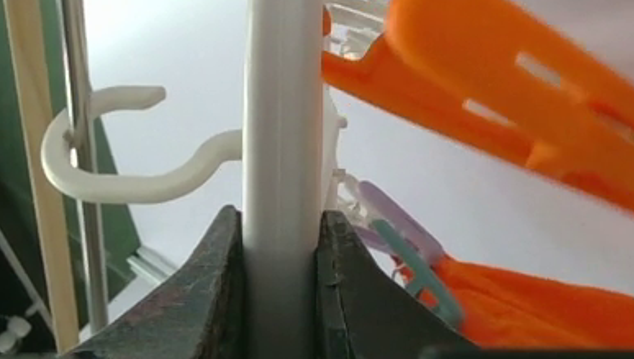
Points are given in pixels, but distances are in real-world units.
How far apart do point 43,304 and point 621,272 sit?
2.363 meters

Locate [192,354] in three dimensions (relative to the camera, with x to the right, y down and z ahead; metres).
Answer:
(-0.013, 0.018, 0.075)

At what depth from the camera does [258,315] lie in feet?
0.390

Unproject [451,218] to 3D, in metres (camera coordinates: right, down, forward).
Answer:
(0.106, 0.030, 0.565)

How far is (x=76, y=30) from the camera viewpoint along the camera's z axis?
267 millimetres

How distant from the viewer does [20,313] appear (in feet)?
8.447

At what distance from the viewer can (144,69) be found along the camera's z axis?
714 millimetres

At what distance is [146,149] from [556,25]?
22.87 inches

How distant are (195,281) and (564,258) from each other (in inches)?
17.88

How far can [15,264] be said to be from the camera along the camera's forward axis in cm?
231.5

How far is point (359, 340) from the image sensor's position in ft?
0.264

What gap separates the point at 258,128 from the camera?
0.119m

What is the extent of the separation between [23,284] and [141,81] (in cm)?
189.9

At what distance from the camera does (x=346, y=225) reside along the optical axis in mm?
130

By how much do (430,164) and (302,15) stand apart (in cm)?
42.5

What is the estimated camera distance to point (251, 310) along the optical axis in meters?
0.119

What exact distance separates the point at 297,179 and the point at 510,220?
425mm

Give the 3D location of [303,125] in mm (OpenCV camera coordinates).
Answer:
(-2, -9, 119)
